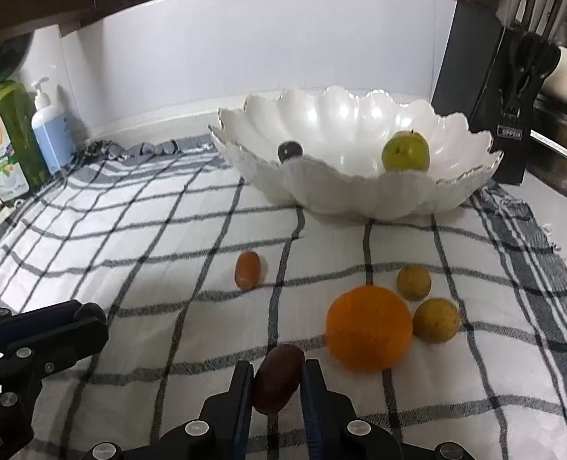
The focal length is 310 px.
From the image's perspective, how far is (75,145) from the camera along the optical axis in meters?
0.45

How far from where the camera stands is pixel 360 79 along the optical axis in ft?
1.45

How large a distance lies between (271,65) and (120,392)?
45.5 cm

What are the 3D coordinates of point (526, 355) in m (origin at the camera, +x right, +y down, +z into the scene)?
(0.156, 0.070, 0.140)

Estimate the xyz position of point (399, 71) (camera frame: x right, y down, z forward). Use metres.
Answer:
(0.183, -0.262, 0.430)

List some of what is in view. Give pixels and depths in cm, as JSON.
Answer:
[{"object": "oval dark-red fruit", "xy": [278, 378], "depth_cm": 11.1}, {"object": "scalloped white bowl", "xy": [353, 191], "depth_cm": 20.1}, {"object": "apple", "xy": [406, 152], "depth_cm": 27.2}]

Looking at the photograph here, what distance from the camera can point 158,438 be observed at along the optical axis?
0.391 feet

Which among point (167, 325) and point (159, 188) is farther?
point (159, 188)

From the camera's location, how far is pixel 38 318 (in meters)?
0.11

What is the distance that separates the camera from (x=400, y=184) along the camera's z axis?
186 mm

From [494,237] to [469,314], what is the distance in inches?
4.22

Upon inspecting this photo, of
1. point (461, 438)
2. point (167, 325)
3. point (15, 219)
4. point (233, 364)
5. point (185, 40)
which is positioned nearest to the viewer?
point (461, 438)

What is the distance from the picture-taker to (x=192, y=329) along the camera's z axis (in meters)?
0.18

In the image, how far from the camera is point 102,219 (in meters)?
0.30

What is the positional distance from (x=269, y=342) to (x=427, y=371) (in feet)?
0.30

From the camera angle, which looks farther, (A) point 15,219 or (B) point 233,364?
(A) point 15,219

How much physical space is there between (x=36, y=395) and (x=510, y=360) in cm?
24.0

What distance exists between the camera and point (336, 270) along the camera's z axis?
211 millimetres
